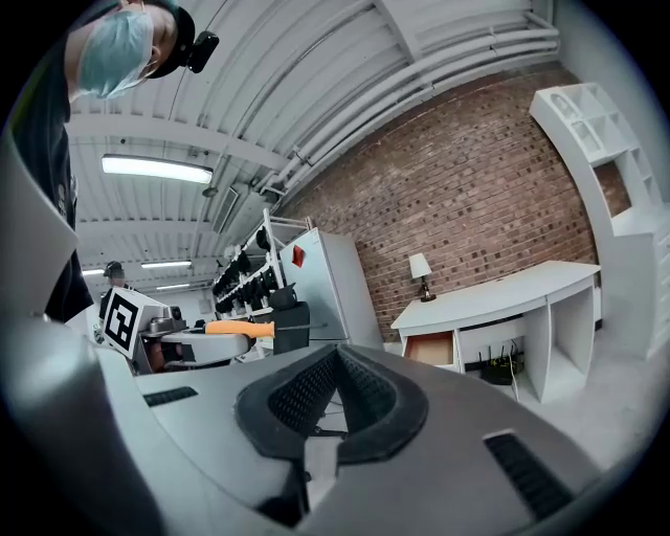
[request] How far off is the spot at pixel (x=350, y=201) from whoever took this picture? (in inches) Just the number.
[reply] 67.6
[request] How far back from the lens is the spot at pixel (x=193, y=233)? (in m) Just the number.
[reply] 2.570
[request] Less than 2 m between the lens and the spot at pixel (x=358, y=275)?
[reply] Yes.
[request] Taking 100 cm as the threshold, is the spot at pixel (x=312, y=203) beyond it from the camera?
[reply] Yes.
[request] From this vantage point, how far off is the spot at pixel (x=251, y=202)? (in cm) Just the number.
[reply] 218.3
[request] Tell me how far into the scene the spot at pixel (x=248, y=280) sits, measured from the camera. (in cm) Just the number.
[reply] 186.8
